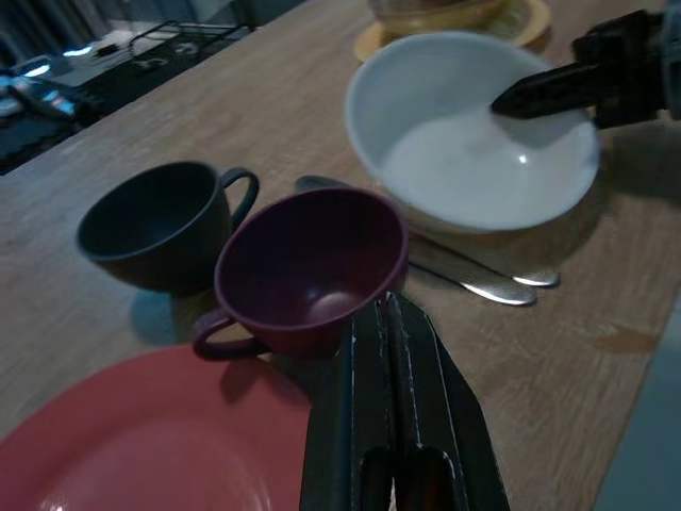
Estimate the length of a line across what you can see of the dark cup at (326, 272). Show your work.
Actual size ≈ 9.6 cm
Edge pixels: (215, 274), (405, 271)
Apparent size = sqrt((405 - 215)^2 + (274 - 271)^2) = 190 px
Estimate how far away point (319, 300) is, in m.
0.267
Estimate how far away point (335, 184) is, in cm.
34.7
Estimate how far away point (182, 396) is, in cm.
22.9
